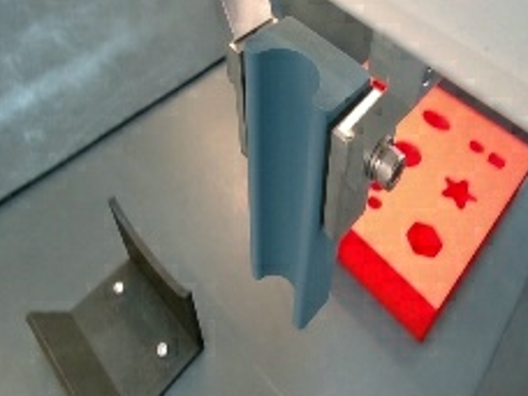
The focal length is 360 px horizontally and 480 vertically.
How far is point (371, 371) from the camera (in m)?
0.342
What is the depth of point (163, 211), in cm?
43.4
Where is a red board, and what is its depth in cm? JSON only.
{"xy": [411, 244], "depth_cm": 35.4}
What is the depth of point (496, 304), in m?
0.379
